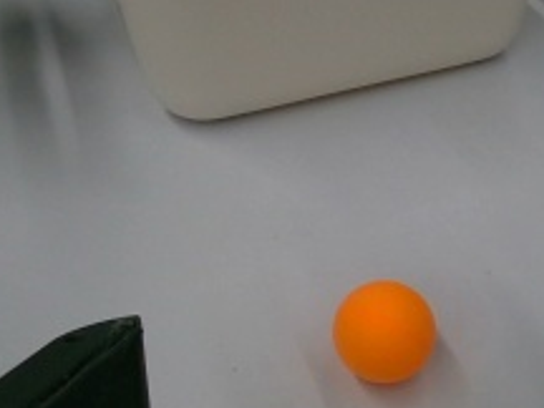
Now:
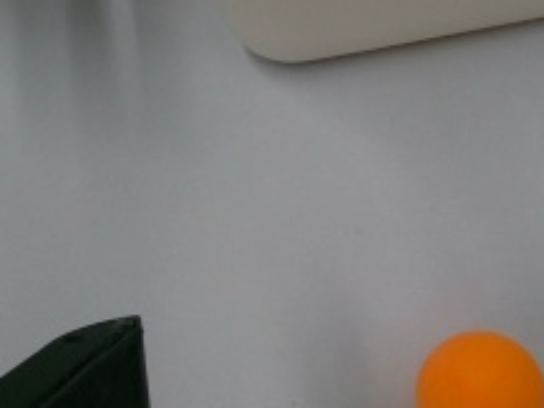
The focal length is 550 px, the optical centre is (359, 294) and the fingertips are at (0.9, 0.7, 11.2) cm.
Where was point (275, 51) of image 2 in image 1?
[193, 110]
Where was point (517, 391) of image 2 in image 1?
[410, 313]
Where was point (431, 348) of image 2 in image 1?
[342, 299]
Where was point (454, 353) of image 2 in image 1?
[360, 296]
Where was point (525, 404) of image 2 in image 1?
[418, 323]
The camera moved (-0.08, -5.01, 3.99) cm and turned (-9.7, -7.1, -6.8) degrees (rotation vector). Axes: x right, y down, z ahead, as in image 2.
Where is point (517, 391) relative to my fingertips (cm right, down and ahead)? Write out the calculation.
In image 1: (410, 313)
Lens distortion: small
With the camera's turn undone = (410, 313) rotated by (9.7, 7.1, 6.8) degrees = (483, 229)
Parallax in y = 229 - 391 = -162 px
Pixels from centre = 229 - 294 = -65 px
Depth = (focal length * move down - pixels from centre * move ahead) / parallax = (550 * (-5.01) - (-65) * 3.99) / (-162) = (-2755.5 - (-259.35)) / (-162) = -2496.15 / (-162) = 15.4 cm
Right of the camera = (x - centre x) * depth / focal length = (517 - 359) * 15.4 / 550 = 4.4 cm
Down from the camera = (y - centre y) * depth / focal length = (391 - 294) * 15.4 / 550 = 2.7 cm
From the fingertips = (right, down, depth) - fingertips = (4.4, 2.7, 15.4) - (0.9, 0.7, 11.2) = (3.5, 2.0, 4.2) cm
Between the fingers? no
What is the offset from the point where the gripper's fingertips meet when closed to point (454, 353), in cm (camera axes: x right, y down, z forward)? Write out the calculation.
In image 1: (360, 296)
Lens distortion: small
With the camera's turn undone = (360, 296) rotated by (9.7, 7.1, 6.8) degrees = (434, 206)
Parallax in y = 206 - 353 = -147 px
Pixels from centre = 206 - 294 = -88 px
Depth = (focal length * move down - pixels from centre * move ahead) / parallax = (550 * (-5.01) - (-88) * 3.99) / (-147) = (-2755.5 - (-351.12)) / (-147) = -2404.38 / (-147) = 16.4 cm
Right of the camera = (x - centre x) * depth / focal length = (454 - 359) * 16.4 / 550 = 2.8 cm
Down from the camera = (y - centre y) * depth / focal length = (353 - 294) * 16.4 / 550 = 1.8 cm
From the fingertips = (right, down, depth) - fingertips = (2.8, 1.8, 16.4) - (0.9, 0.7, 11.2) = (1.9, 1.1, 5.2) cm
Between the fingers? no
